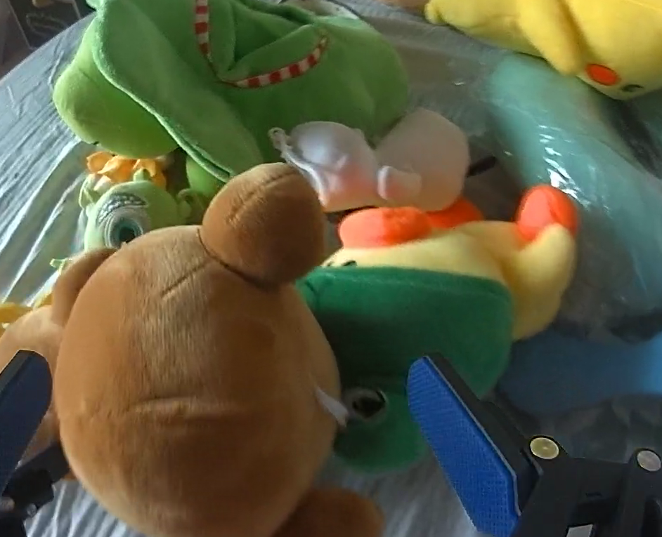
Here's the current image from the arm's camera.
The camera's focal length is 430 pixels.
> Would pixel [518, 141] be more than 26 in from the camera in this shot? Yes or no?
no
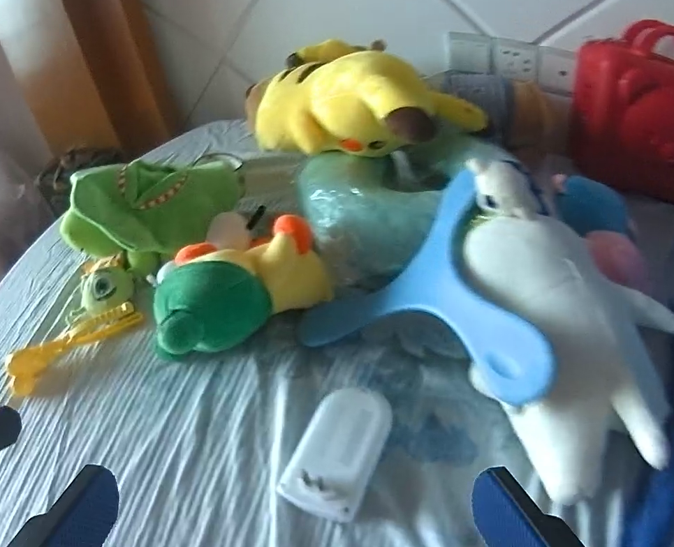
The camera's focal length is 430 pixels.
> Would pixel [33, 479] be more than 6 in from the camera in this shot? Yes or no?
yes
